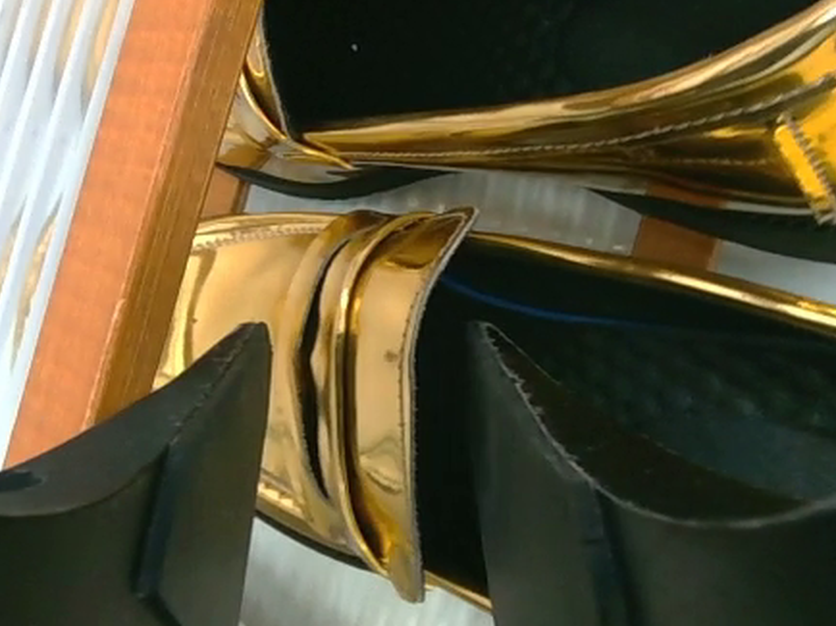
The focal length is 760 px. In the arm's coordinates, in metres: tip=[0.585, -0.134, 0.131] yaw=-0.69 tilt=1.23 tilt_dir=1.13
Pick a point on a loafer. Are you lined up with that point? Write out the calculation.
Loafer: pixel (372, 303)
Where the gripper would land if it went straight down: (362, 343)
Offset right in the picture ≈ -0.003 m
Offset up in the picture ≈ 0.009 m
Picture right, in the arm's axes = (cos(yaw), sin(yaw)) = (cos(-0.69), sin(-0.69)) = (0.771, -0.637)
Picture up, in the arm's axes = (-sin(yaw), cos(yaw)) = (0.637, 0.771)
Move = offset right × picture right + offset up × picture up = -0.003 × (0.771, -0.637) + 0.009 × (0.637, 0.771) = (0.003, 0.009) m
New position = tip + move = (0.585, -0.134) + (0.003, 0.009) = (0.588, -0.125) m
Distance to move = √(0.003² + 0.009²) = 0.009 m
Lined up (within 0.02 m)? 0.009 < 0.02, so yes
